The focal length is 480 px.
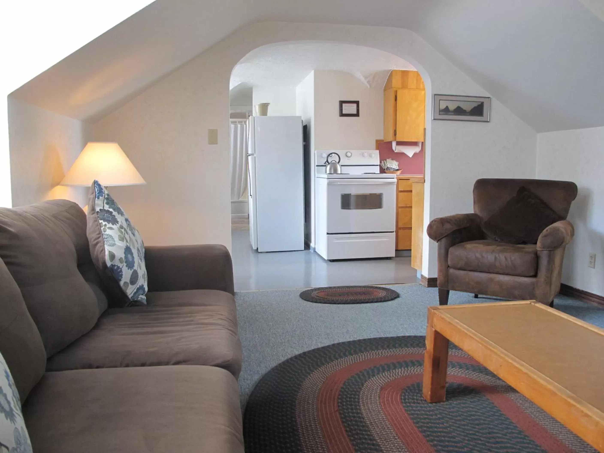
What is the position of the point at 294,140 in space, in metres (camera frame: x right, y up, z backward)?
(-0.08, 1.02, -5.68)

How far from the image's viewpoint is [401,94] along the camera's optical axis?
5.59 m

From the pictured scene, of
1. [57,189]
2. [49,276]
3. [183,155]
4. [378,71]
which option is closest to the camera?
[49,276]

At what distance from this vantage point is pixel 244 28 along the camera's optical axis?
347 cm

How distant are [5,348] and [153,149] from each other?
2557 millimetres

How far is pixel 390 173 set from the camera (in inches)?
214

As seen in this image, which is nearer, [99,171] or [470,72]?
[99,171]

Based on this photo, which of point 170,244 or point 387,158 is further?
point 387,158

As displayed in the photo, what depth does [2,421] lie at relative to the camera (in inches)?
26.7

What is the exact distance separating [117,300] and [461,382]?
1494mm

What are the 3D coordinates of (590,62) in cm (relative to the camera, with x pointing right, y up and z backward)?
(170, 96, -283)

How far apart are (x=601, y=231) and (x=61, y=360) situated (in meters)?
3.40

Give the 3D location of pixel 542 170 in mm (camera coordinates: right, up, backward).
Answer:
(1962, 457, -3920)

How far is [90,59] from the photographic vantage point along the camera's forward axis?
2.14 meters

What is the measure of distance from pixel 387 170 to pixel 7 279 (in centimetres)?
510

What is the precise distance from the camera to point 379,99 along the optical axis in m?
5.94

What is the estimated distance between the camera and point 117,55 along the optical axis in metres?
2.32

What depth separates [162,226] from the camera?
350cm

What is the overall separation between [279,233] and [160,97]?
2.69m

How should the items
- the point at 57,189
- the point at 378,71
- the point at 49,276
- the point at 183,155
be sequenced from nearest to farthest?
the point at 49,276 < the point at 57,189 < the point at 183,155 < the point at 378,71

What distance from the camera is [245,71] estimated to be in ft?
19.1

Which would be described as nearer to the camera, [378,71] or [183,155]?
[183,155]

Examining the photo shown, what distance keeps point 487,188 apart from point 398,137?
220cm
